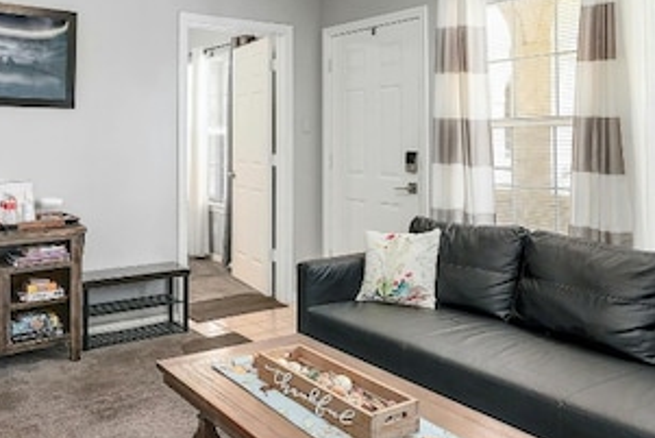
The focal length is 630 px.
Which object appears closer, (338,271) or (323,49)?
(338,271)

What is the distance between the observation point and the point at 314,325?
10.6 feet

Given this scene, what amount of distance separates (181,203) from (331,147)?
4.25ft

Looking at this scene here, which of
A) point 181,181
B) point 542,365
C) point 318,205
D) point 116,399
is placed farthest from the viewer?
point 318,205

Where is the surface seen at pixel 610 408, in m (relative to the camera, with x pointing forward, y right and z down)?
(2.07, 0.85, 0.58)

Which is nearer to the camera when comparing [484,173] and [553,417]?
[553,417]

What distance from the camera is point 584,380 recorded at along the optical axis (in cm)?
229

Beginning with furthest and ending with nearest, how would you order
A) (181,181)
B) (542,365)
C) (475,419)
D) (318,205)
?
(318,205) → (181,181) → (542,365) → (475,419)

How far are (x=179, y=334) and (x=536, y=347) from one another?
7.61 feet

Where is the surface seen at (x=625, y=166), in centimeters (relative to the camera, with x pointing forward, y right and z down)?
(311, 136, -25)

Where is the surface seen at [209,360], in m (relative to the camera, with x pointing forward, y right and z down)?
(2.25, -0.43, 0.51)

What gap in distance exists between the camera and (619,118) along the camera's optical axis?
10.2 feet

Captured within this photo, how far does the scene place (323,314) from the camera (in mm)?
3157

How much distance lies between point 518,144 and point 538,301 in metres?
1.20

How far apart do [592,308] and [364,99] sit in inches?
98.0

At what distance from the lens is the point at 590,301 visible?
2.69 m

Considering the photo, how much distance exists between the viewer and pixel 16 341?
10.9 ft

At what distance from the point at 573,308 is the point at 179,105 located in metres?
2.76

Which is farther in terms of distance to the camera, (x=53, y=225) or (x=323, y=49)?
(x=323, y=49)

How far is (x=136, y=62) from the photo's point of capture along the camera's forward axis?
4044 millimetres

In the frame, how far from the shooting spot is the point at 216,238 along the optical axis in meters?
6.51

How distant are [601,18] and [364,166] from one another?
6.45 ft

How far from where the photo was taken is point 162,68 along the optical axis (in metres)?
4.16
